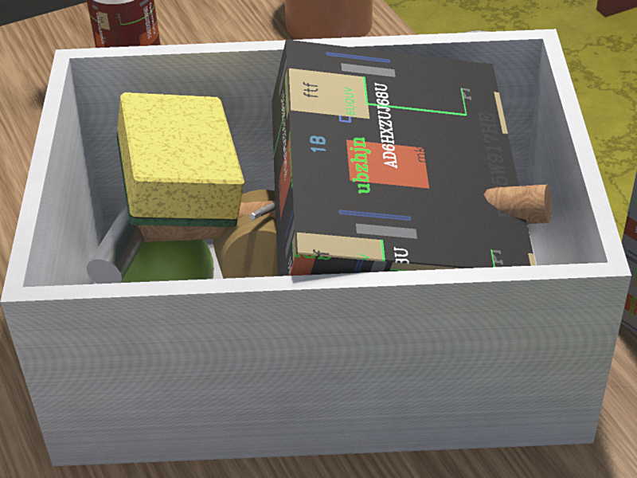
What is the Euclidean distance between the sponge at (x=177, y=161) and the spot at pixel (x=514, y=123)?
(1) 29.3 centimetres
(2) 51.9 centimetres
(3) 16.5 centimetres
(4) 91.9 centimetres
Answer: 1
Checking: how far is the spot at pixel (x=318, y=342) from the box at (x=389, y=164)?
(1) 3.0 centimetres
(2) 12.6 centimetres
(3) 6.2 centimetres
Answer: 2
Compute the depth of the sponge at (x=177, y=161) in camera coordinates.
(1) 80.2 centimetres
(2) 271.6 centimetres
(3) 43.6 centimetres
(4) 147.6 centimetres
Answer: 1
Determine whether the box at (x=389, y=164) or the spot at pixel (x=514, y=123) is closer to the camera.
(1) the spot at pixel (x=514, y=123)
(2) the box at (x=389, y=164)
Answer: 2
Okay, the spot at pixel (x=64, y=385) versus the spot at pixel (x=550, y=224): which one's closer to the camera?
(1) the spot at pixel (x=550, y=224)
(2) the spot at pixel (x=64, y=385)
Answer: 2
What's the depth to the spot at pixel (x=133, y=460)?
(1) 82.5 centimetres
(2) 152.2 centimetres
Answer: 1
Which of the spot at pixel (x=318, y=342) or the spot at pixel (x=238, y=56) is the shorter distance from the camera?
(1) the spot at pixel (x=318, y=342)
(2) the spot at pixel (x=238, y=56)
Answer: 1
